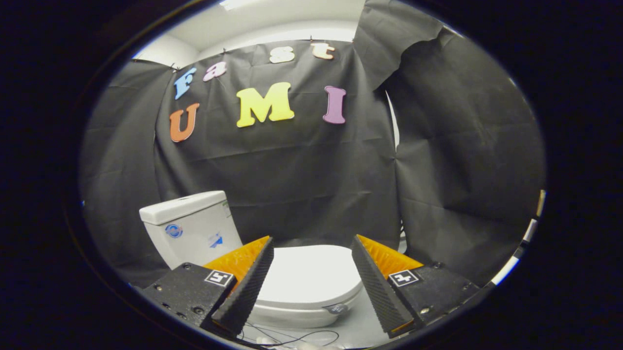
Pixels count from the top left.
* **true distance the spot at (408, 202) to the spot at (215, 155):** 128.0 cm
* **lens-to-spot at (218, 244) distance:** 43.8 cm
* **the spot at (273, 156) distance from viewpoint:** 100.6 cm
* **depth of the spot at (431, 122):** 50.3 cm
* **distance from the spot at (189, 180) to the spot at (218, 244):** 79.5 cm
